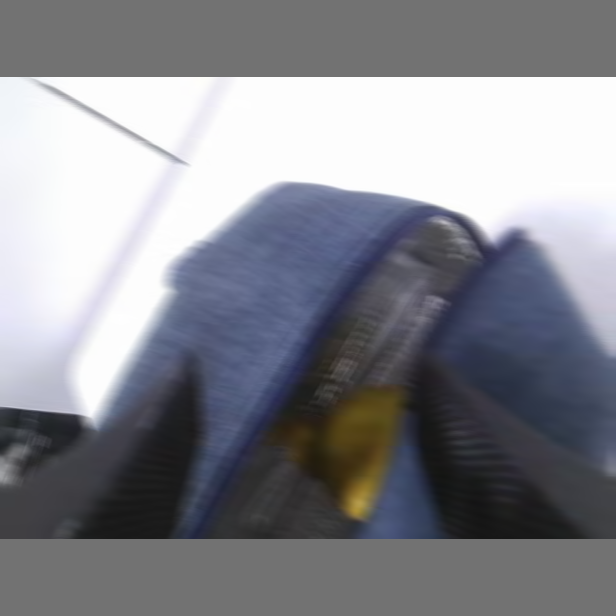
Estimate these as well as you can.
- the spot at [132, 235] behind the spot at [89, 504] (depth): 0.556 m.
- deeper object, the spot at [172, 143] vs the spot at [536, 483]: The spot at [172, 143].
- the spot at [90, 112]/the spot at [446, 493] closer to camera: The spot at [446, 493].
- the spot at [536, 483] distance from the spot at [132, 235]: 0.620 m.
